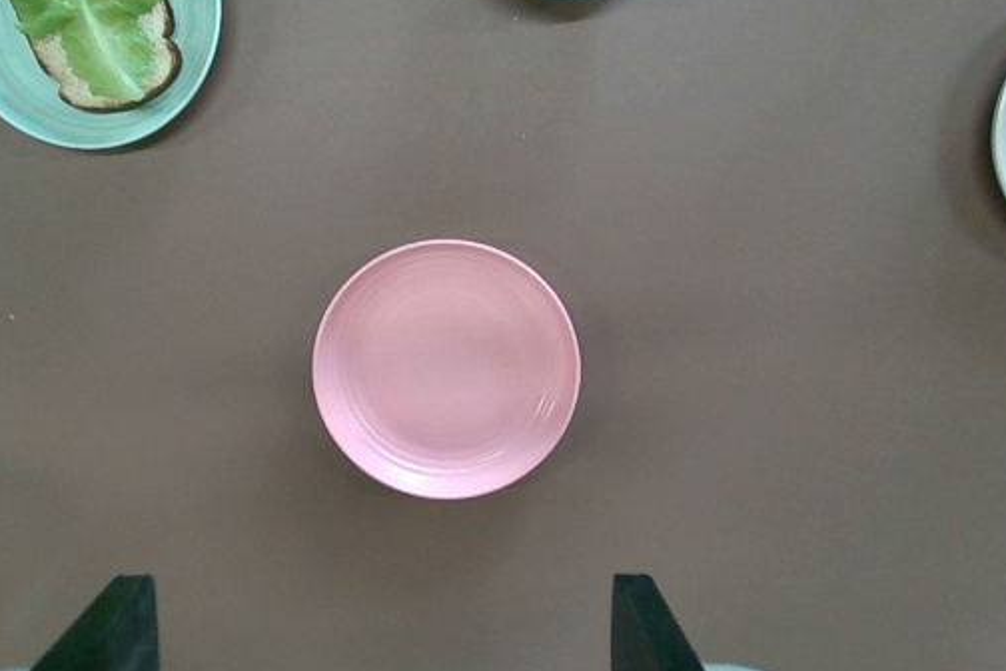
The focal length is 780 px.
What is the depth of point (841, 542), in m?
0.608
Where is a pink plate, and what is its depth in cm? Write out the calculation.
Pixel: (450, 368)
Edge pixels: (312, 370), (579, 370)
Span in the image = 579 − 312 = 267 px
Actual span ≈ 19.9 cm
Distance from the camera = focal length × actual span ÷ span in the image = 780 × 19.9 ÷ 267 = 58.1 cm
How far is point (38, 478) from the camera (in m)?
0.622
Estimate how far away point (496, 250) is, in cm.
56.1
